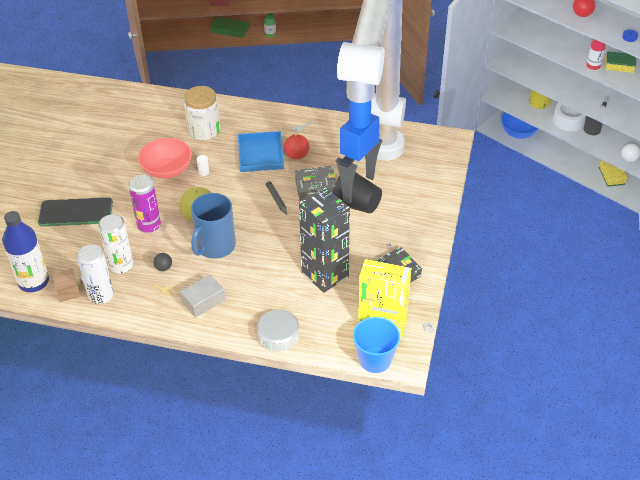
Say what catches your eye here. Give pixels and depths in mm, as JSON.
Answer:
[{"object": "box", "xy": [384, 292], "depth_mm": 1940}, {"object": "block", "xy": [202, 296], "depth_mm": 2057}]

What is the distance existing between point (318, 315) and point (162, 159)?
0.59 m

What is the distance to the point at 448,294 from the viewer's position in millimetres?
3042

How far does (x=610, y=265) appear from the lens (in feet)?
10.22

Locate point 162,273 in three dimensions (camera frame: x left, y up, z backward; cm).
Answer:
(33.5, -7.1, -215.0)

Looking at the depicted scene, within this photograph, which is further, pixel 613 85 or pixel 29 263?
pixel 613 85

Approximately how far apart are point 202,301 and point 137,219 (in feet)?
0.92

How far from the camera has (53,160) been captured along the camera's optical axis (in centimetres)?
239.2

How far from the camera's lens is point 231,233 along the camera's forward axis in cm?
215.4

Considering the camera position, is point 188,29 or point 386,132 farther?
point 188,29

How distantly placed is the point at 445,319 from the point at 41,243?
49.75 inches

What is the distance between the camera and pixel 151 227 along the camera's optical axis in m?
2.21

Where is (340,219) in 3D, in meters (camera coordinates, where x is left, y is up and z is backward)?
(-0.040, 0.040, -1.985)

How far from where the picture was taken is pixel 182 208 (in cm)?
221.0

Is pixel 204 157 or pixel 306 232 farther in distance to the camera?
pixel 204 157

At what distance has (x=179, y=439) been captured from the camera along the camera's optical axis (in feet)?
8.90

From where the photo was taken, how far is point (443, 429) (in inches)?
107.27

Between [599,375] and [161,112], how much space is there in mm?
1408
